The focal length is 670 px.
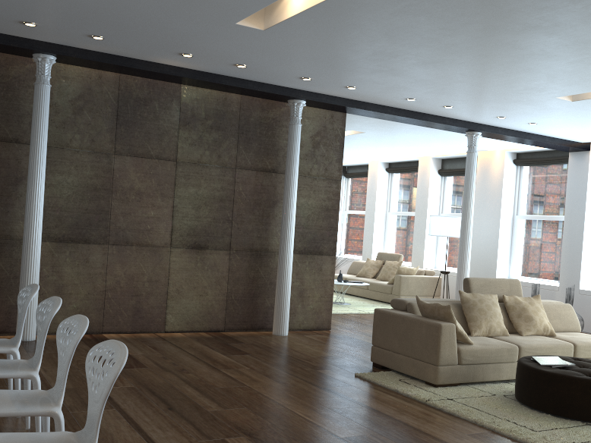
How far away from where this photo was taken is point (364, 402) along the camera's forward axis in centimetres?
528

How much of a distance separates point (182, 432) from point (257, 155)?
4.66 metres

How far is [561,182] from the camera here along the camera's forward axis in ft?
38.1

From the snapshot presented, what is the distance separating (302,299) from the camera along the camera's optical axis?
8722 millimetres

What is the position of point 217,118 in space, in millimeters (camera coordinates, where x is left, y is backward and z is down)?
(930, -8081, -1228)

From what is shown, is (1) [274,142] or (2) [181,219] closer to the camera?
(2) [181,219]

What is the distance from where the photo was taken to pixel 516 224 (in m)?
12.4

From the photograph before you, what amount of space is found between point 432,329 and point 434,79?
2718 mm

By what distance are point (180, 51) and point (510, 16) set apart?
3.25 m

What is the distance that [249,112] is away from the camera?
8.28m

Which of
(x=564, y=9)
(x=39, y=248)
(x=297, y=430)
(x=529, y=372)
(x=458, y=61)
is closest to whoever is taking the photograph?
(x=297, y=430)

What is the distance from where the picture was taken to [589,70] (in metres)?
6.28

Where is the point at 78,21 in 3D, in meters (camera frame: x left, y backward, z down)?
(1.89, -5.92, -1.74)

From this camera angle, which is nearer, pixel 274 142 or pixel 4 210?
pixel 4 210

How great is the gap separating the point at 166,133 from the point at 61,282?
2.03 metres

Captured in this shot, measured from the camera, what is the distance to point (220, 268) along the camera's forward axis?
8.16m

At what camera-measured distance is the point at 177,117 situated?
784cm

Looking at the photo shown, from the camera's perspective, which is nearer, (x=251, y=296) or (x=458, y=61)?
(x=458, y=61)

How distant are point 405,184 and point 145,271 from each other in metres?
8.87

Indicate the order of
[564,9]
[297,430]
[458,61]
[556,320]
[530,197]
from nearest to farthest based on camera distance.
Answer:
[297,430]
[564,9]
[458,61]
[556,320]
[530,197]

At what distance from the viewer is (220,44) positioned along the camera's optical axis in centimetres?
633

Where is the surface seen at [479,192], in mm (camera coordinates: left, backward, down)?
(-3503, -12799, -554)

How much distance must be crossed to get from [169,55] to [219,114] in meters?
1.30
